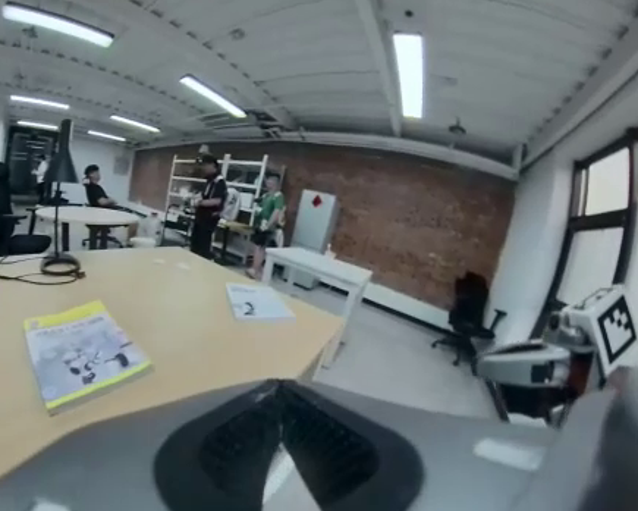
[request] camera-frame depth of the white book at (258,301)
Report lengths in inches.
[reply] Around 27.3 inches.
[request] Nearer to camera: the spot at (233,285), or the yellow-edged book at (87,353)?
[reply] The yellow-edged book at (87,353) is the nearer one.
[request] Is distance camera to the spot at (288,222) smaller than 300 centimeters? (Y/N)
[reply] N
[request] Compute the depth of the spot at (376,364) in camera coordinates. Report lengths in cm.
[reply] Somewhere near 187.2 centimeters.
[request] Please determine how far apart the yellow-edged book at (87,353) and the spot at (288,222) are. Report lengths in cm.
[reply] I get 396.5 centimeters.
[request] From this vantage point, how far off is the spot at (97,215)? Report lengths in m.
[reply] 1.389 meters or so.
